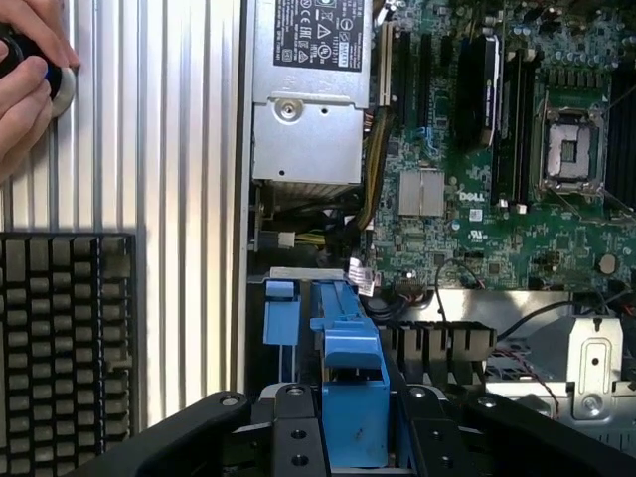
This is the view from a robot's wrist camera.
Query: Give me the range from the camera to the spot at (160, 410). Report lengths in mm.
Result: The camera is separated from the spot at (160, 410) by 393 mm.
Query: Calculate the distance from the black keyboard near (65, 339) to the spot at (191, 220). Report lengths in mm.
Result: The vector from the black keyboard near (65, 339) to the spot at (191, 220) has a length of 154 mm.
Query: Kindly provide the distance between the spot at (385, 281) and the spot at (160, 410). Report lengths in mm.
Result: As the crow flies, the spot at (385, 281) to the spot at (160, 410) is 262 mm.
